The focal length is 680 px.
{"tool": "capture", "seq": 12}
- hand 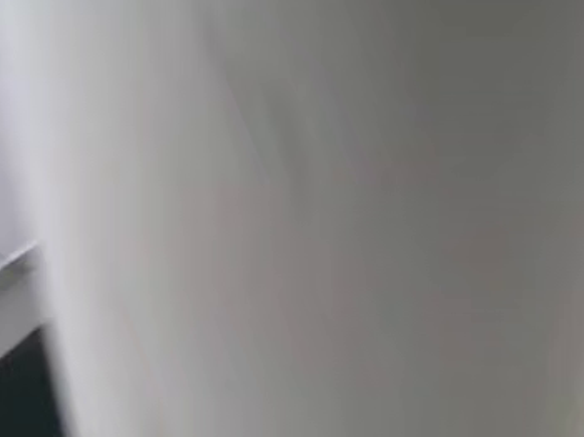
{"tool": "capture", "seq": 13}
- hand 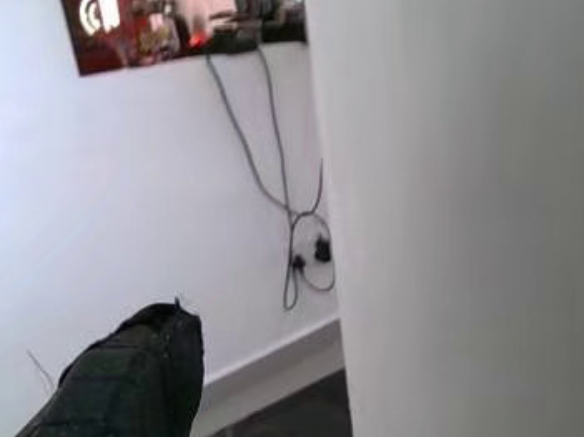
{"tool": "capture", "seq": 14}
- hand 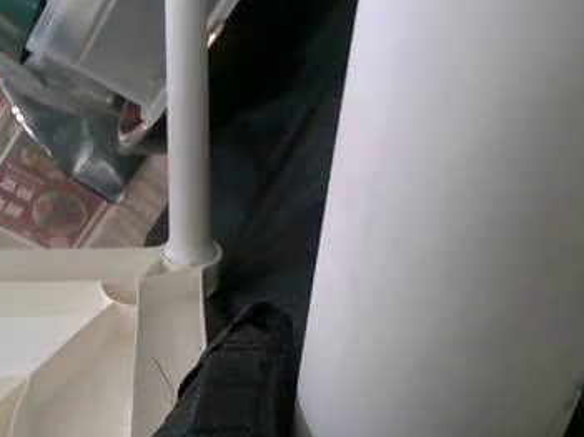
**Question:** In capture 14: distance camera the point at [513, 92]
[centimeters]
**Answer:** 5.4cm

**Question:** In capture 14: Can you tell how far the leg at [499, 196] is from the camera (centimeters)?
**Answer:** 5.5cm

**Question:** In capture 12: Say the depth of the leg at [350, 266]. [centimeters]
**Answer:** 4.8cm

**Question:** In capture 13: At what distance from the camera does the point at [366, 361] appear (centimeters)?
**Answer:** 6.0cm

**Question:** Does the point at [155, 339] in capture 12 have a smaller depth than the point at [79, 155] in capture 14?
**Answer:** yep

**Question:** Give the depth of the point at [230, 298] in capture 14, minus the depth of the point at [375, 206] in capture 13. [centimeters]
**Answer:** 39.5cm

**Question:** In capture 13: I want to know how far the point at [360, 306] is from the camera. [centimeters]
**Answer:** 5.9cm

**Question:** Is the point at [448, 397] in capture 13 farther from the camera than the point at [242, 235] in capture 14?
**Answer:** nope

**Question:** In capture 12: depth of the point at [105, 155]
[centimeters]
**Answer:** 5.1cm

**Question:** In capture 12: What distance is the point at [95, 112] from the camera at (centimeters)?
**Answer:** 5.0cm

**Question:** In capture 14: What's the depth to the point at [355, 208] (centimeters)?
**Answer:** 6.3cm

